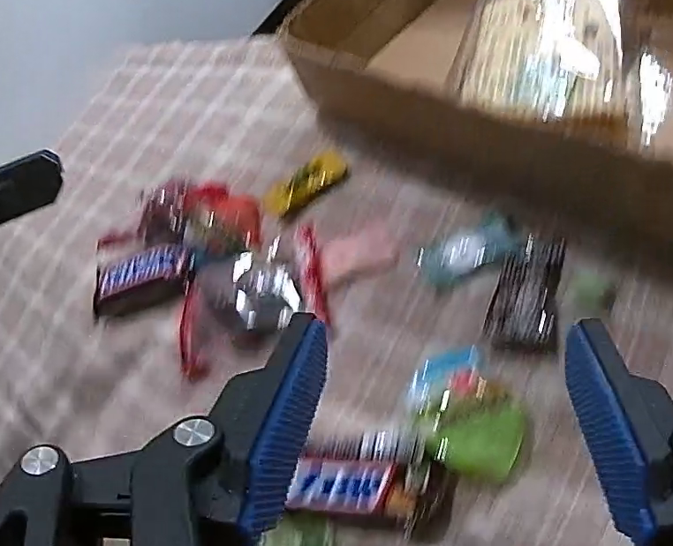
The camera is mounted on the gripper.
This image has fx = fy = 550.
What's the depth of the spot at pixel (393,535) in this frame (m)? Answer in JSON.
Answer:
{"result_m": 0.191}
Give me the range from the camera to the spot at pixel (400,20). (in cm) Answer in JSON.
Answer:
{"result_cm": 34.2}
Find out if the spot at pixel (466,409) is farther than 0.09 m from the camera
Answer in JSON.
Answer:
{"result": true}
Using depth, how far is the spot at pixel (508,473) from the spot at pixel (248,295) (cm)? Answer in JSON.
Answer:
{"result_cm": 13.9}
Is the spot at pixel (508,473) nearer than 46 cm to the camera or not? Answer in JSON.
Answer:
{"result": true}
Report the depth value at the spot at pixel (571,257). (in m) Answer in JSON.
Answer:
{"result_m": 0.219}
